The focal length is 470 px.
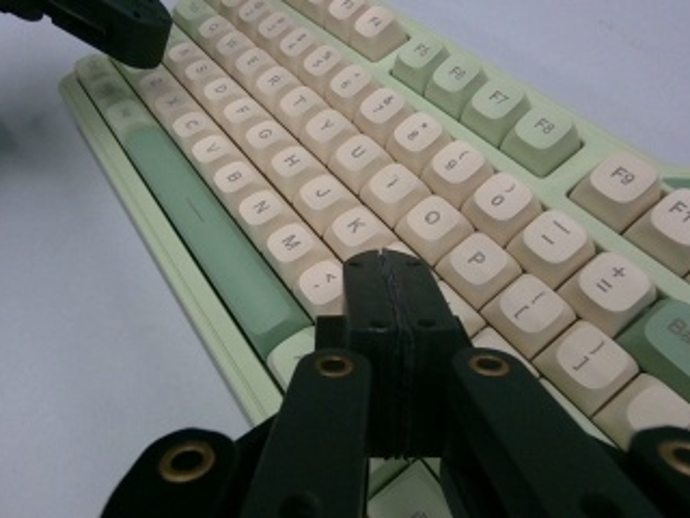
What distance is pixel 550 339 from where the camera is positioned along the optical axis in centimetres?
12.1

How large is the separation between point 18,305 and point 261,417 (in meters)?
0.131

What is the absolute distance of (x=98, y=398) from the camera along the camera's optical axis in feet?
0.530

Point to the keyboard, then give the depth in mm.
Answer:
[337, 119], 171 mm

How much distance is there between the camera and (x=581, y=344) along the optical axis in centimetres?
11.6

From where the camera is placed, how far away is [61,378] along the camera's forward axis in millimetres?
168

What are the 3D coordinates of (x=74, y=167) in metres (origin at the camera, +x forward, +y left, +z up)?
(0.228, 0.133, 0.045)

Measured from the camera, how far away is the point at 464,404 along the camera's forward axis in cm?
6.3

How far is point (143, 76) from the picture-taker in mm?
211

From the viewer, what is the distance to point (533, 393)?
62mm

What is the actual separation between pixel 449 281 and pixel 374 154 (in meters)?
0.053

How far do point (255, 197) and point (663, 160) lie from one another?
0.154 meters

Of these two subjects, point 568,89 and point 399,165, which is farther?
point 568,89

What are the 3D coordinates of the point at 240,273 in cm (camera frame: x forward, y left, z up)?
(14.8, 3.3, -0.4)

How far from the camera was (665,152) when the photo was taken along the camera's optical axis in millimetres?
181

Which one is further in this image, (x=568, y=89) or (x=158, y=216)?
(x=568, y=89)

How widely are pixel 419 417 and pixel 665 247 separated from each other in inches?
3.60

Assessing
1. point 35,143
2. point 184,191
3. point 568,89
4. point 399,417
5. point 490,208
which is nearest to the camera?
point 399,417
